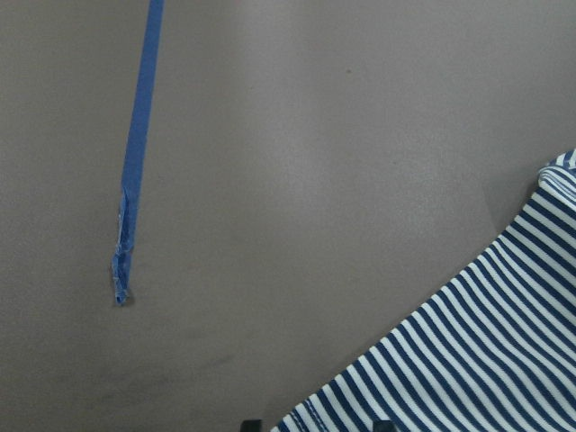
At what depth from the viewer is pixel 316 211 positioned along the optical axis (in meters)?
0.21

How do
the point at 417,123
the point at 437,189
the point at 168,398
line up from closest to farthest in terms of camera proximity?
1. the point at 168,398
2. the point at 437,189
3. the point at 417,123

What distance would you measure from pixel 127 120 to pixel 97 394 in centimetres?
14.2

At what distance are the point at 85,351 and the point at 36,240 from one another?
0.06 metres

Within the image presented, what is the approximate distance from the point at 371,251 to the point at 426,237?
0.03m

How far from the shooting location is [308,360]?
171mm

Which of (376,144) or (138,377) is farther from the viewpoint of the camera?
(376,144)

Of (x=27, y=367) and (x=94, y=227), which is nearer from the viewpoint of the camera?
(x=27, y=367)

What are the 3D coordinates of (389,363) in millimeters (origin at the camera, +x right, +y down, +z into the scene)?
(41, 59, 170)

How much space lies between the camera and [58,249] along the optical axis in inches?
7.55

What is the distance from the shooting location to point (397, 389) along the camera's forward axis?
166 millimetres

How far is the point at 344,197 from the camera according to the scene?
0.21 metres

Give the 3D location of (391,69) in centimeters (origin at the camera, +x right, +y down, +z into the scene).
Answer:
(6.3, -9.2, 25.9)

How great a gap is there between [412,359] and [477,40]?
8.51 inches

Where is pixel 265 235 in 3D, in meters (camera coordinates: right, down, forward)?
(-0.011, 0.008, 0.199)

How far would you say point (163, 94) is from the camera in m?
0.24

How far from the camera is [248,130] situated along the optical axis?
0.23 metres

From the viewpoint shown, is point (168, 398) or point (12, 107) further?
point (12, 107)

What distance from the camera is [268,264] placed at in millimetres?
192

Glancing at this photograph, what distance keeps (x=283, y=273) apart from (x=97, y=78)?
6.44 inches

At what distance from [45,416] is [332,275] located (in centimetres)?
12.7

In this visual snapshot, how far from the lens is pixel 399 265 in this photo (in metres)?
0.19

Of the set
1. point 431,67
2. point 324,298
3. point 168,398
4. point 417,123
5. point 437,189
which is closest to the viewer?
point 168,398
